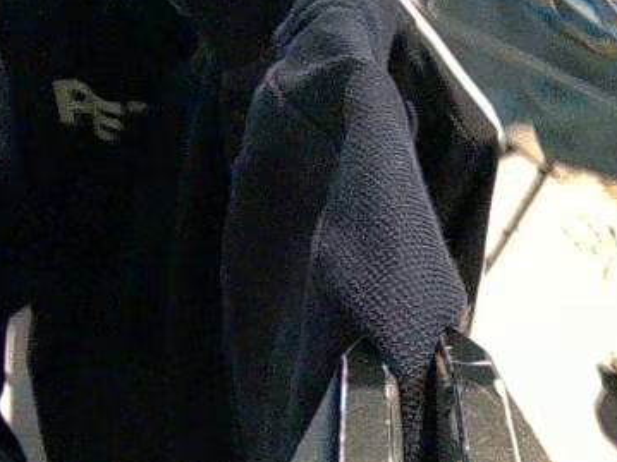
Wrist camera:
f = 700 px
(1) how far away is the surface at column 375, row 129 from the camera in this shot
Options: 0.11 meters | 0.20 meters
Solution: 0.11 meters
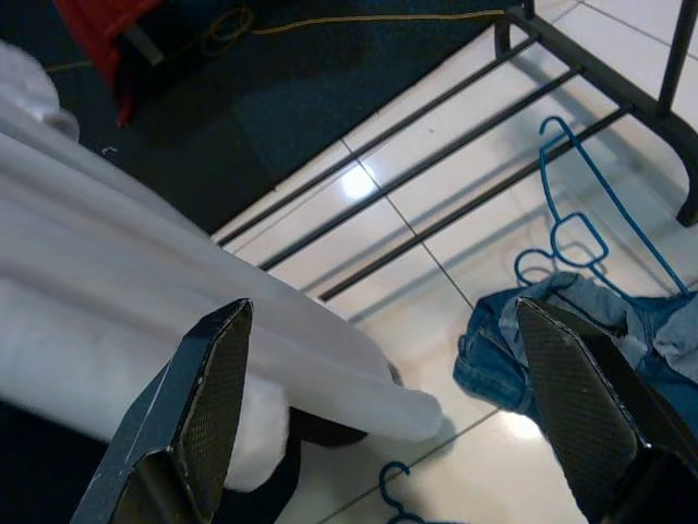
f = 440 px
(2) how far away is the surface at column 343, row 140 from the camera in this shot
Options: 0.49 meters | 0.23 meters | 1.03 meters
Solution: 1.03 meters
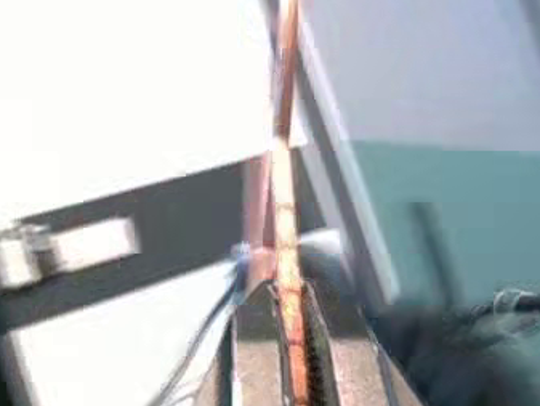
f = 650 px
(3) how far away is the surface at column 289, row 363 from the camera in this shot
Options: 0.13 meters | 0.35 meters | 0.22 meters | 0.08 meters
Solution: 0.08 meters
